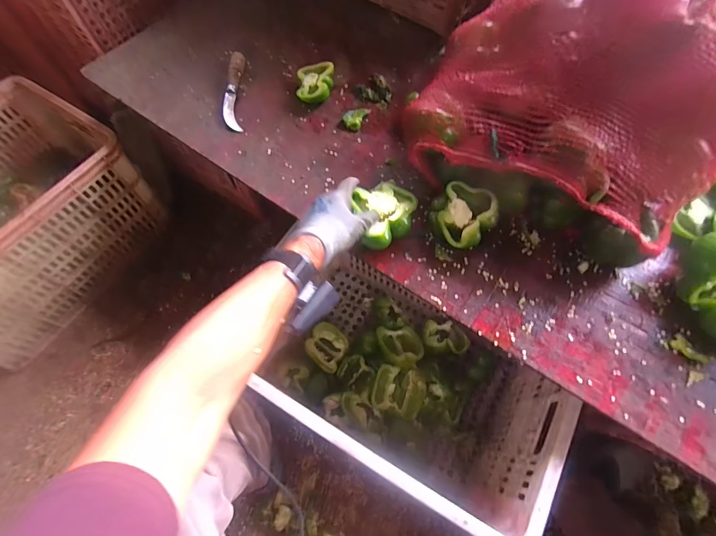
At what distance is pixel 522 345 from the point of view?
1.600 feet

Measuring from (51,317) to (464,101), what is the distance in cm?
107.8

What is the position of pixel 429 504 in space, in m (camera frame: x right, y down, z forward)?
(0.091, 0.303, 0.466)

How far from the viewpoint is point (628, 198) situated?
1.479 feet

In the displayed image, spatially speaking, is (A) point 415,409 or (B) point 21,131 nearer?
(A) point 415,409

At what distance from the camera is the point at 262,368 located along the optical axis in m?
0.780

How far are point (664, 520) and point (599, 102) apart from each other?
786 mm

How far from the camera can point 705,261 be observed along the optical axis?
1.566ft

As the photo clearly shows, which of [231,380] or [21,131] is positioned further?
[21,131]

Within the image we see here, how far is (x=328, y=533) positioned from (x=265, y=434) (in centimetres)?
23.5

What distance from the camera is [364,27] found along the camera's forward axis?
0.810m

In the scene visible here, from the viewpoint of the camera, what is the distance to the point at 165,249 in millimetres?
1036

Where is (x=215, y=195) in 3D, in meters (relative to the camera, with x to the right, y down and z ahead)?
(-0.396, -0.201, 1.006)

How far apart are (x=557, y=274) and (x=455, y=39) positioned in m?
0.376

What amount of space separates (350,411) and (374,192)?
0.432m

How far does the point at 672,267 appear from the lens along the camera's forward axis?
1.776ft

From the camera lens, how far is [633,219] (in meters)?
0.458

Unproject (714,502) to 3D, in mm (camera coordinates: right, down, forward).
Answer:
(678, 447, 690)

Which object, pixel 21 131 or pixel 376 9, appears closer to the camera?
pixel 376 9

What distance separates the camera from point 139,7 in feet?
3.009

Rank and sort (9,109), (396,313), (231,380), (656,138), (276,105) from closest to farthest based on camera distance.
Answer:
(231,380) → (656,138) → (276,105) → (396,313) → (9,109)

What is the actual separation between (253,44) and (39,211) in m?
0.566

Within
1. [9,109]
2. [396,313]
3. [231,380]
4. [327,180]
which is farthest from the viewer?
[9,109]
